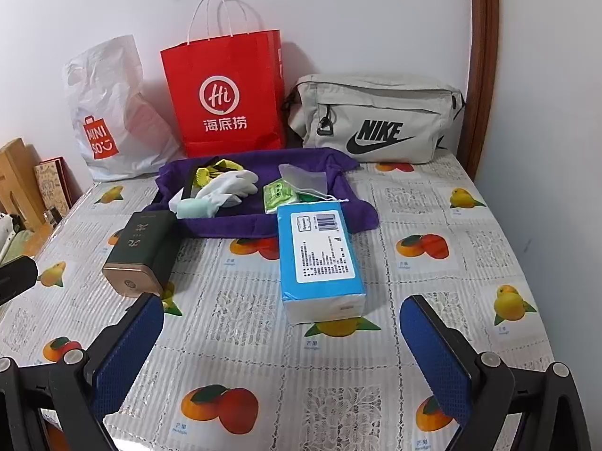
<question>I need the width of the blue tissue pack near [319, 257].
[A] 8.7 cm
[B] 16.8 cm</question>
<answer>A</answer>
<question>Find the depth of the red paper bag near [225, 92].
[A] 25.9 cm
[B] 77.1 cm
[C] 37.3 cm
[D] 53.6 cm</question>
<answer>D</answer>
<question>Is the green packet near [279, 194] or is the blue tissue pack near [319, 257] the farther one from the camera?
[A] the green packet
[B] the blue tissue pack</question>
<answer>A</answer>
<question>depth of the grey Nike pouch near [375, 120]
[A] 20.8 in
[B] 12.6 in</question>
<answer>A</answer>
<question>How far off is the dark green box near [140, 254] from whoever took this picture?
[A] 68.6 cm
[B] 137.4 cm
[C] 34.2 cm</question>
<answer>C</answer>
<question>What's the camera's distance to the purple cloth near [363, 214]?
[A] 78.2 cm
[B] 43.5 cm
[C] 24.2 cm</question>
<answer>B</answer>
